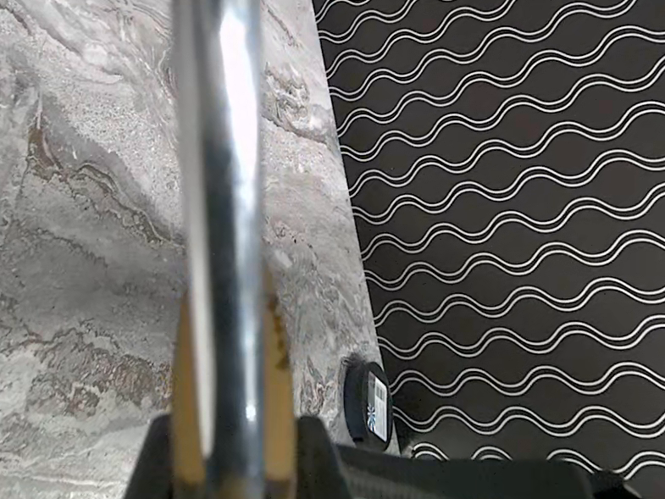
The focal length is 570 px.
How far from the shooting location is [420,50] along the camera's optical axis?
29.54 inches

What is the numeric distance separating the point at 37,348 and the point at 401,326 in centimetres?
54.7

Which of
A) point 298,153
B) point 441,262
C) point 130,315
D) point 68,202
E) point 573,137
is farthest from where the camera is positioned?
point 441,262

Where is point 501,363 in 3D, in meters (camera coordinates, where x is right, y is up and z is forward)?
(0.189, -0.115, 0.746)

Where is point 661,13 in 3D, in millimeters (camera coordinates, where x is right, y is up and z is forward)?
(350, 243, 640)

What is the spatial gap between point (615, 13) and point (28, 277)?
2.152 ft

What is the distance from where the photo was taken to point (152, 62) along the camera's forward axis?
41.8cm

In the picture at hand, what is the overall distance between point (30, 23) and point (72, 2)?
4.5cm

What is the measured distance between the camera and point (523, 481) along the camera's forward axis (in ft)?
0.50

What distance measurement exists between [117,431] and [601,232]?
552 mm

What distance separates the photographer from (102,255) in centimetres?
35.2

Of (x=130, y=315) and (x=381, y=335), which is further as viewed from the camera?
(x=381, y=335)

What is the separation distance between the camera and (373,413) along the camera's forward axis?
0.65 m

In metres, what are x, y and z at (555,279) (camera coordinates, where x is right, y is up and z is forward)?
(0.245, -0.023, 0.712)

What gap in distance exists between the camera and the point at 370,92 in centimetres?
78.2

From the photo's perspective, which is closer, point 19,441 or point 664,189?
point 19,441

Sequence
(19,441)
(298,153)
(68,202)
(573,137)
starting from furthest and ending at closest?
(573,137) > (298,153) > (68,202) > (19,441)

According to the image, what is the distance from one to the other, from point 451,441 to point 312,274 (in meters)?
0.29

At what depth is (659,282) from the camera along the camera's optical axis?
2.201 ft

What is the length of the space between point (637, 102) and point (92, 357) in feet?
1.99

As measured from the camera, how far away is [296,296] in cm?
58.1

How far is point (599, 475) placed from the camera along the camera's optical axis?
6.92 inches

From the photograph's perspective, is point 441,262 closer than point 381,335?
Yes
